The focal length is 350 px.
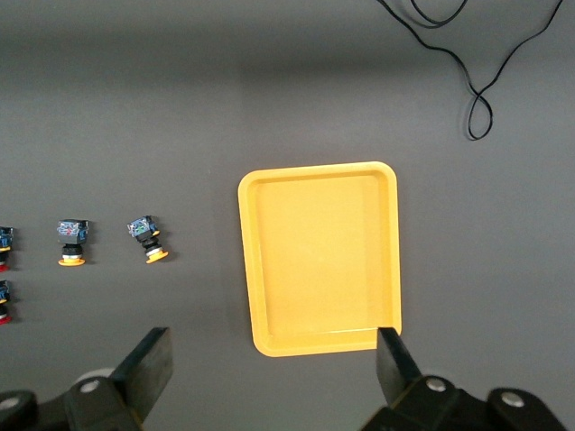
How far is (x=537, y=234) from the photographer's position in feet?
2.04

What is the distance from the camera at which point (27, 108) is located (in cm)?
59.9

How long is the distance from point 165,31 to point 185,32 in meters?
0.03

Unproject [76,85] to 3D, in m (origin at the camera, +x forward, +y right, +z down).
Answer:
(0.592, -0.359, -0.222)

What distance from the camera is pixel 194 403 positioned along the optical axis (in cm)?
67.4

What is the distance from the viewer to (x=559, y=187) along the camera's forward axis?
0.61m

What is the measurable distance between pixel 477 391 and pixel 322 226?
447mm

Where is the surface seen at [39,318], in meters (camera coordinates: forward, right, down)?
(0.653, -0.466, 0.194)

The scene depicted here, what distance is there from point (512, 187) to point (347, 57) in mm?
368

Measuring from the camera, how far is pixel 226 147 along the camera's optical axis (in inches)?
23.80

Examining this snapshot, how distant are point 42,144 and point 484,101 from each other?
76.6cm

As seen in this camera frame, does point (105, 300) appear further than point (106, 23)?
Yes

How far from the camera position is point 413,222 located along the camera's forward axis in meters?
0.62

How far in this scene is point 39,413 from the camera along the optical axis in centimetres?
10.0

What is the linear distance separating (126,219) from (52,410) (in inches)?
22.41

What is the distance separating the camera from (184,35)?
1.900ft

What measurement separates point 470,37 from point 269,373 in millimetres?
695

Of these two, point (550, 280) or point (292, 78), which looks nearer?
point (292, 78)

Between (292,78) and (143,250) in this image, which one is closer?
(292,78)

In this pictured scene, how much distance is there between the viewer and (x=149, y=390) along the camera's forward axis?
0.13m

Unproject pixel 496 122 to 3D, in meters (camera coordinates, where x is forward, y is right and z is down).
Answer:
(0.593, 0.359, -0.161)
